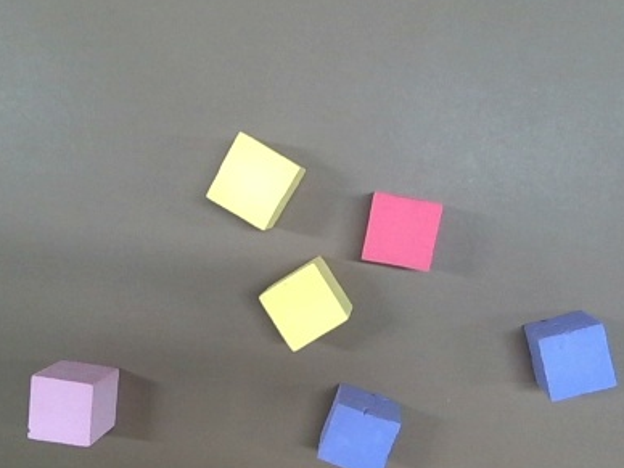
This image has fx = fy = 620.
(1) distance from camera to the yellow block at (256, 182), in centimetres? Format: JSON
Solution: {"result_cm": 53.3}
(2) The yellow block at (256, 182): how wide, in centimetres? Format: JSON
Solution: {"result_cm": 6.4}
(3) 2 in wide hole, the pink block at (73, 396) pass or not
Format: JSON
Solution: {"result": false}
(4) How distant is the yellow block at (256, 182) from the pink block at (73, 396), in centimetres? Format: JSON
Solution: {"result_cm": 25.9}
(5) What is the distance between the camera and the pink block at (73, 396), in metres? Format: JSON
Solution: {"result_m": 0.569}
